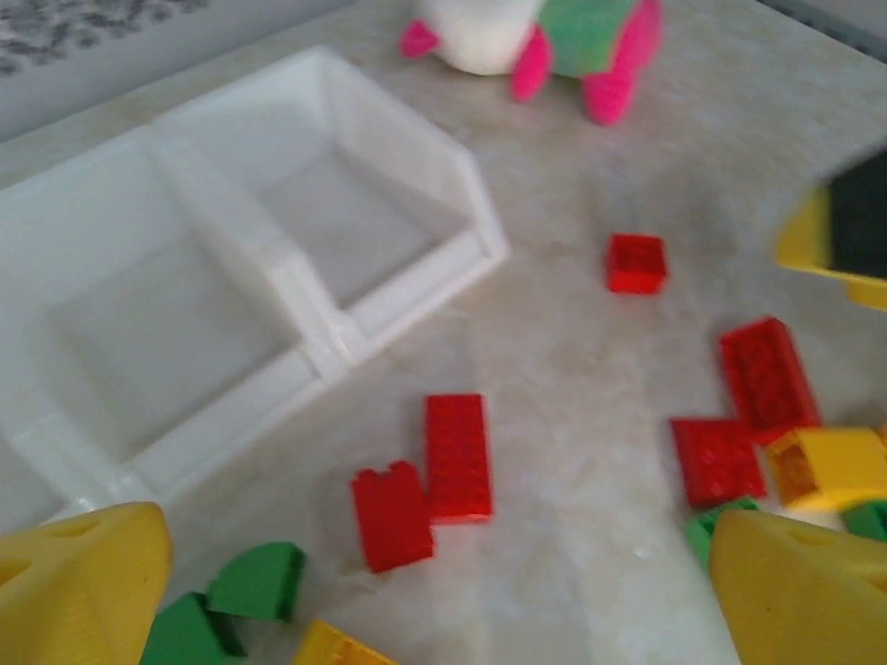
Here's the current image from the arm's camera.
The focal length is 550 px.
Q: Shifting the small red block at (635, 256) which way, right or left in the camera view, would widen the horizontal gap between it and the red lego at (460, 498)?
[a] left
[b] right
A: [b] right
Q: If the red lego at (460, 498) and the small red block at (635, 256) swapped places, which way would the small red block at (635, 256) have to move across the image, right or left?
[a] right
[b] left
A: [b] left
